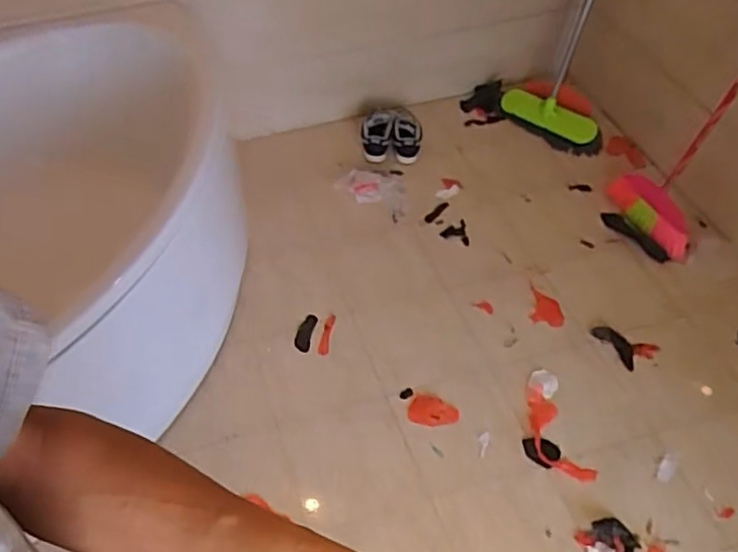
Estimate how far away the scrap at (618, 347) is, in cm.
177.9
